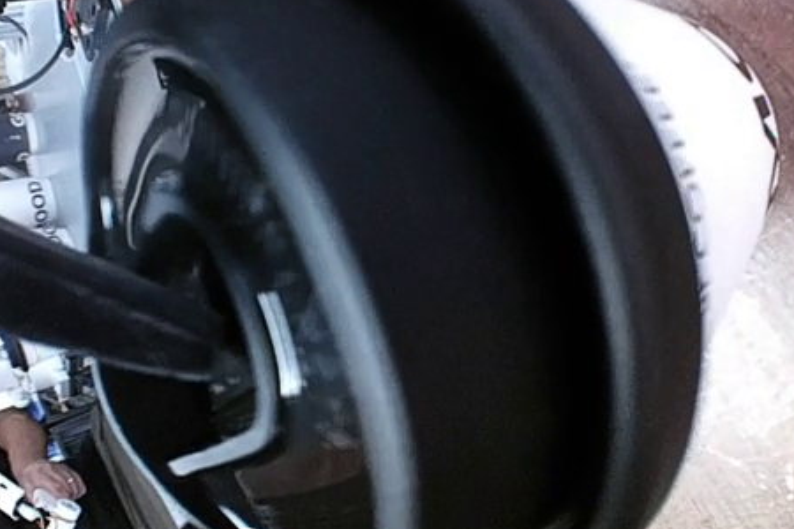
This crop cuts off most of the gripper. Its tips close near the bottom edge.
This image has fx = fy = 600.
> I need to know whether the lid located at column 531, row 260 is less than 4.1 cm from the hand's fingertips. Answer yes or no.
No
